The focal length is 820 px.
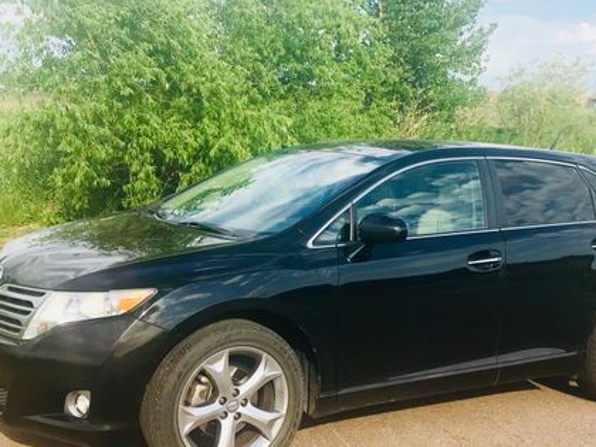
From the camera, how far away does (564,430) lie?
470cm

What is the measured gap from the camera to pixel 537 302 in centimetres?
477

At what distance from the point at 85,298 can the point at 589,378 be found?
123 inches

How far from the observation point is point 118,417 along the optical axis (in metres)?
3.72

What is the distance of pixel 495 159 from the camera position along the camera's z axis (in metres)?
4.96

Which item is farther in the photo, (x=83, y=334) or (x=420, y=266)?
(x=420, y=266)

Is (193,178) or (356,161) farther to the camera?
(193,178)

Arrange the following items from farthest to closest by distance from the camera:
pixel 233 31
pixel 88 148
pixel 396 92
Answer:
pixel 396 92 > pixel 233 31 > pixel 88 148

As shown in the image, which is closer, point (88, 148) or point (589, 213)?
point (589, 213)

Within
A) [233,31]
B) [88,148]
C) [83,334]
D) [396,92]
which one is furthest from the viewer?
[396,92]

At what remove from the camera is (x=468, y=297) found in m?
4.52

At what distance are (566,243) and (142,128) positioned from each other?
5645 mm

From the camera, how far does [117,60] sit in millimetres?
9072

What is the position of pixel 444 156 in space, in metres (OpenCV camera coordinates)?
(0.87, -0.39, 4.80)

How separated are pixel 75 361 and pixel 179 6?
638 centimetres

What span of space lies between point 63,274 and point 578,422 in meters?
3.08

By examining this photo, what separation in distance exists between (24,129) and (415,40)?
20968mm

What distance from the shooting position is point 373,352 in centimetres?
429

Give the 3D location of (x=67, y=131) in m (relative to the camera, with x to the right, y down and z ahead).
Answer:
(-2.54, -1.02, 9.28)

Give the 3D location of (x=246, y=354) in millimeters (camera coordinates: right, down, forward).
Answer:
(-246, 625, 3949)

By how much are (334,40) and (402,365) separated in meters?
8.78

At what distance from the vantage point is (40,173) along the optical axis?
10.0 meters

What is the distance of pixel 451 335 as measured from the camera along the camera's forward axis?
4510mm
